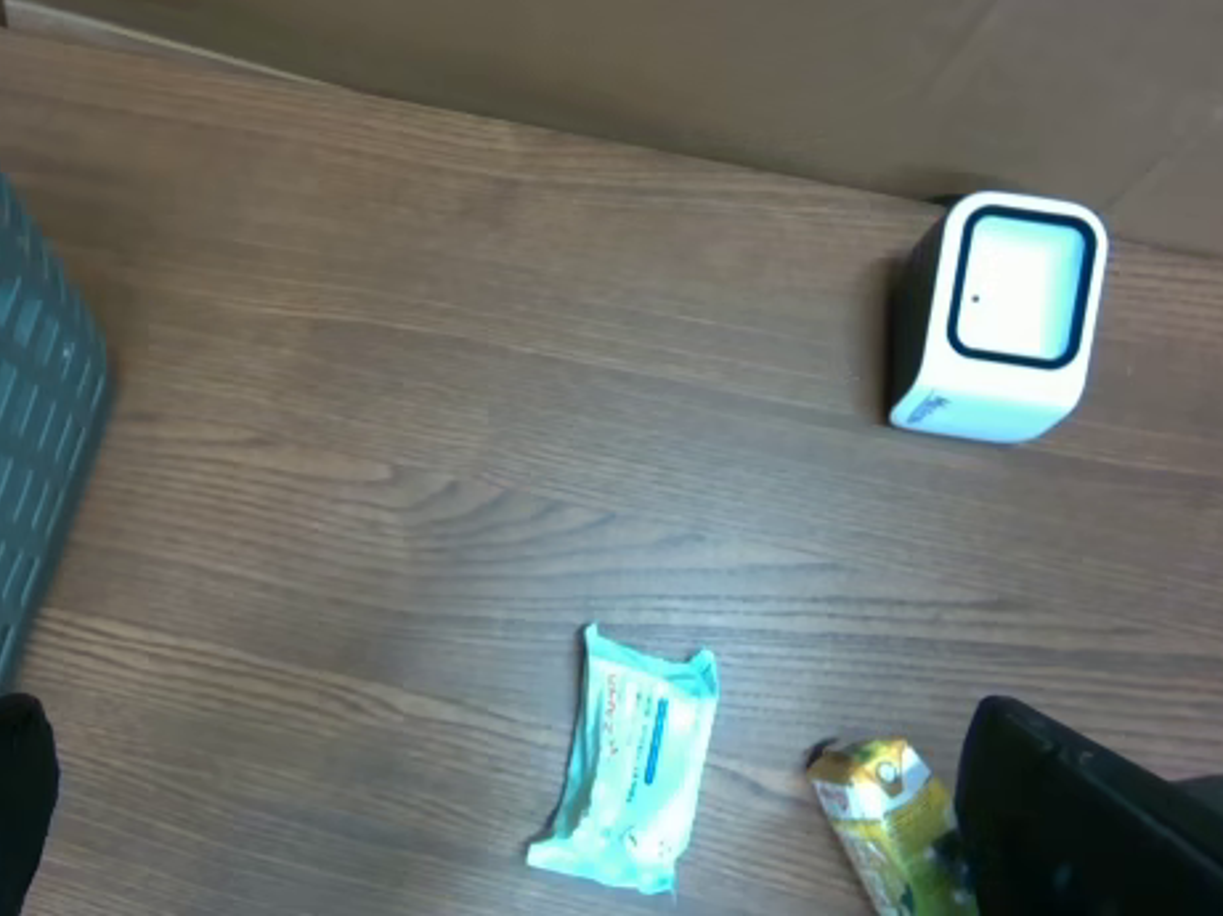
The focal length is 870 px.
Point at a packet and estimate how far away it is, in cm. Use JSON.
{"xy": [614, 845], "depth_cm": 42.9}
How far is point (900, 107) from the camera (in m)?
0.513
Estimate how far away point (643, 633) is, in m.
0.488
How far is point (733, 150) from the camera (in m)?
0.579
